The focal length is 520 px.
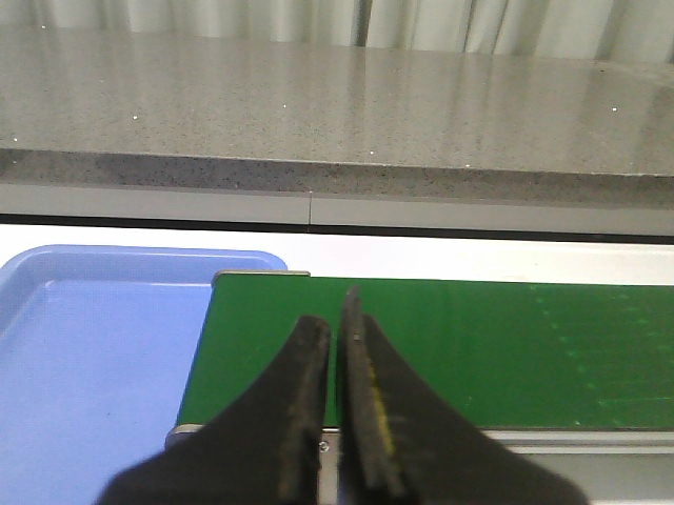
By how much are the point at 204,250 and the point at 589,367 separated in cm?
35.2

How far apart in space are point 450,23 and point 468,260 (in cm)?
62.3

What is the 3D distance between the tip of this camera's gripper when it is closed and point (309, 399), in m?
0.041

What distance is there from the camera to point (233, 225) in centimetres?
62.1

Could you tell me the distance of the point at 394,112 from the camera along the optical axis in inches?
28.89

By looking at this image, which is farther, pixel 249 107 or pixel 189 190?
pixel 249 107

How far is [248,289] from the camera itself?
41.1cm

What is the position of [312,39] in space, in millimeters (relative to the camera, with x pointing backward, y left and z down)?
(-1042, 51, -384)

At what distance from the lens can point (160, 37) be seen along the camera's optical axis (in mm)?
1012

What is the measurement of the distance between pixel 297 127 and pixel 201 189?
151 millimetres

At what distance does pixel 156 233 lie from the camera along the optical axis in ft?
1.987

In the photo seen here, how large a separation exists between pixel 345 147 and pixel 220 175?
5.87 inches

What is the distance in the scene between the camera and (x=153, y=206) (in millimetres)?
602

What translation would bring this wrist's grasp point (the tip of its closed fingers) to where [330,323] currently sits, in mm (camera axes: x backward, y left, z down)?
(-269, 5, 35)

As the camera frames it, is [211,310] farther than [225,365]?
Yes

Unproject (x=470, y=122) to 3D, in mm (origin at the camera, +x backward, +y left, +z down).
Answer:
(-714, -182, -149)

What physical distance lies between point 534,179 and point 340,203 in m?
0.221

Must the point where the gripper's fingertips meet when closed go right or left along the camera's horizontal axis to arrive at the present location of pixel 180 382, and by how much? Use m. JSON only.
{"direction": "left", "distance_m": 0.124}

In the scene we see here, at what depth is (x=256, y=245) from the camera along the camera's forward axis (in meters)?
0.597

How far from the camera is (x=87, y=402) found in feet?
1.289

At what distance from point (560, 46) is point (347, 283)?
0.908 metres

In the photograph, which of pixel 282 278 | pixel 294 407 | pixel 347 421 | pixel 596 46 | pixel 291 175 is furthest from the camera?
pixel 596 46

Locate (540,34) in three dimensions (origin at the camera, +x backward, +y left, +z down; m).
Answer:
(-1.076, -0.417, -0.405)

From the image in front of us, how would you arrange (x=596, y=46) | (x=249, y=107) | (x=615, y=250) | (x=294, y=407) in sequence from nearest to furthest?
(x=294, y=407)
(x=615, y=250)
(x=249, y=107)
(x=596, y=46)

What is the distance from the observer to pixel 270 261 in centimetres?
51.1

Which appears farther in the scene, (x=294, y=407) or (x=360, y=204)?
(x=360, y=204)

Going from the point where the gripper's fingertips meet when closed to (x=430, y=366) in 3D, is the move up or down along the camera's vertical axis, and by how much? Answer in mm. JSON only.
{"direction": "down", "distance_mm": 59}
